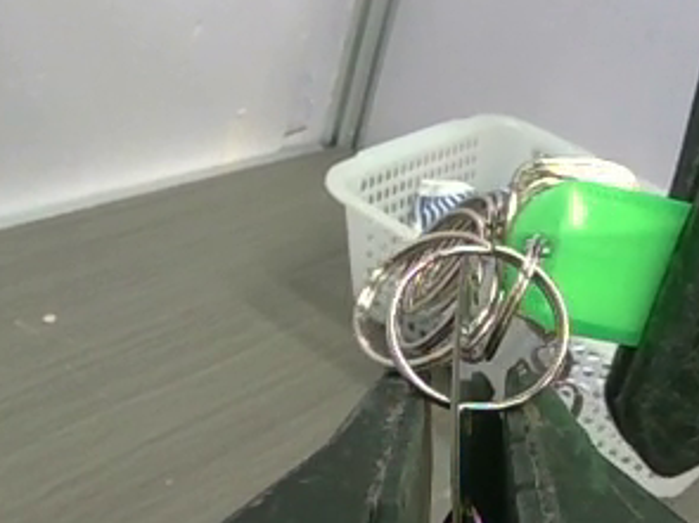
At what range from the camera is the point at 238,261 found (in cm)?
79.4

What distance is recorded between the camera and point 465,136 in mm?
853

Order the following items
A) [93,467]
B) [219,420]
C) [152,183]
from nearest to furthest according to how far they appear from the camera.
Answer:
1. [93,467]
2. [219,420]
3. [152,183]

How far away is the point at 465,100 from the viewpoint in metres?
0.953

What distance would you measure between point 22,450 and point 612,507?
0.544m

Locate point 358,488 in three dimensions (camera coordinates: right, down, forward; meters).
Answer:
(0.001, 0.021, 0.096)

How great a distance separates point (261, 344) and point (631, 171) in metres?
0.357

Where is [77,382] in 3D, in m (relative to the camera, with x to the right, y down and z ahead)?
(-0.162, 0.073, 0.644)

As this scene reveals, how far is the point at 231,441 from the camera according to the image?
0.626 meters

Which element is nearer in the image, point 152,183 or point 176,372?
point 176,372

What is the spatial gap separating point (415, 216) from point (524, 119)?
180mm

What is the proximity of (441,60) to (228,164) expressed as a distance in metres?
0.220

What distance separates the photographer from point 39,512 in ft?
1.812

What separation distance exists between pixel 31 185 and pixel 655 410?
2.396 feet

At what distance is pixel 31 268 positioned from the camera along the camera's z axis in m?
0.731

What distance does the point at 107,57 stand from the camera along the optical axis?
801 millimetres

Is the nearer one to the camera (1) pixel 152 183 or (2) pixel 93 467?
(2) pixel 93 467

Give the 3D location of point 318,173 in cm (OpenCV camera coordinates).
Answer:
(-2.5, -8.1, 95.5)

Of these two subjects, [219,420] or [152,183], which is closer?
[219,420]

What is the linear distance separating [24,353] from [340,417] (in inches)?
7.76

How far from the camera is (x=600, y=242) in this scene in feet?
0.460

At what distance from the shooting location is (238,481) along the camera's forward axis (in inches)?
23.60

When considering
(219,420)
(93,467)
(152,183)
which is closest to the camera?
(93,467)
